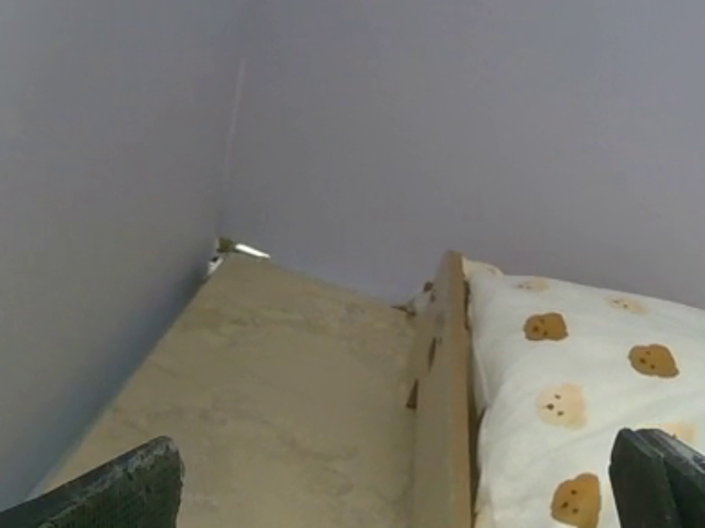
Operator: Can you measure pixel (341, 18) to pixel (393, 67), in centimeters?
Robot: 7 cm
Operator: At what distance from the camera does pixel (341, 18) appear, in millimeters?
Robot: The depth is 753 mm.
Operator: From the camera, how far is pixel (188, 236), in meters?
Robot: 0.81 m.
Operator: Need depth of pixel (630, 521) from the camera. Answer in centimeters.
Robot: The depth is 13 cm.
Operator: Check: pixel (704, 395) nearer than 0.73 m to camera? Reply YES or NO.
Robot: YES
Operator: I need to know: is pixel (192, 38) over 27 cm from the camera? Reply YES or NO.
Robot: YES
